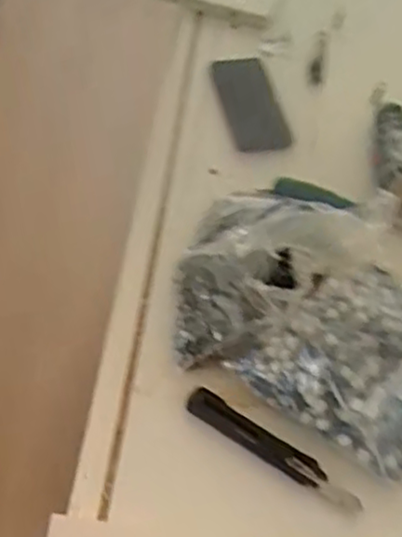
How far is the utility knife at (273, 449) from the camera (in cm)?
68.9
